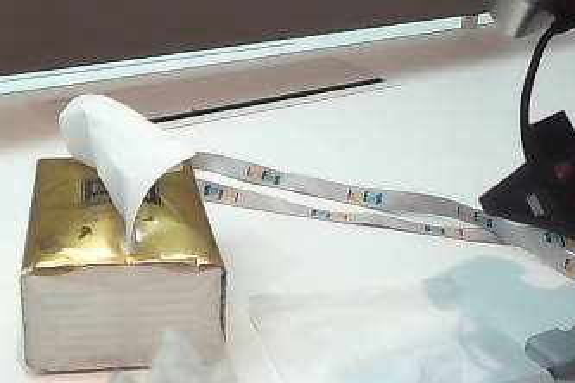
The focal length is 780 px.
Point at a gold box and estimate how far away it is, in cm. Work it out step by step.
Position in the image: (101, 301)
Edges: (23, 264), (221, 264)
Size in pixels = 221 - 23 = 198 px
Real size ≈ 9.4 cm
Depth = focal length · real size / size in pixels = 780 · 9.4 / 198 = 37.0 cm
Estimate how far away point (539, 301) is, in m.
0.472
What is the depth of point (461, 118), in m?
0.777
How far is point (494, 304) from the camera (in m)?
0.466
